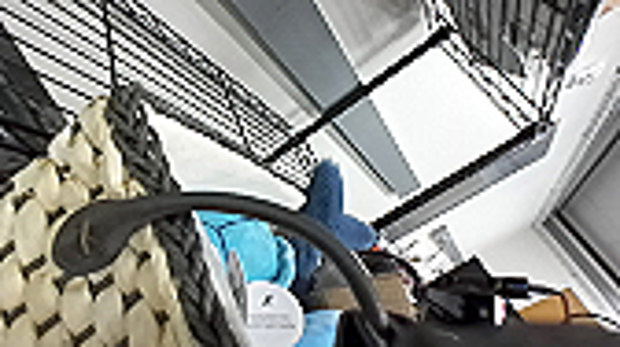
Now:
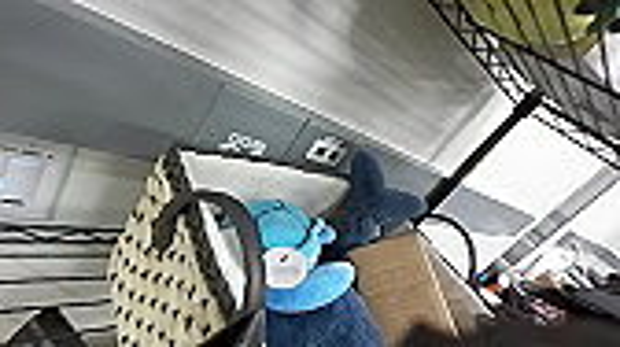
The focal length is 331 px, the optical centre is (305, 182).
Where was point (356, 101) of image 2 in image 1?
out of view
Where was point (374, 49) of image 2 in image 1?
out of view
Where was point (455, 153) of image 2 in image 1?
[375, 71]
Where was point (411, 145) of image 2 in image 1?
[343, 38]
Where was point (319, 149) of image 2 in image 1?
out of view
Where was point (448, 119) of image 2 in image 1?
[378, 28]
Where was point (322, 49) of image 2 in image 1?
out of view
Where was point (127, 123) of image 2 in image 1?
out of view
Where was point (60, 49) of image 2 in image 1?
out of view
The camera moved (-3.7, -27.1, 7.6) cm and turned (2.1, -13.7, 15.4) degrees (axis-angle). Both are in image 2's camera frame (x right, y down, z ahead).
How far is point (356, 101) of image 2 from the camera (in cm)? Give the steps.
In image 1: out of view, so can't triangulate
Depth ≈ 52.8 cm
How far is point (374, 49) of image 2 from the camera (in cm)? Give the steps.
In image 1: out of view, so can't triangulate
Depth ≈ 47.9 cm
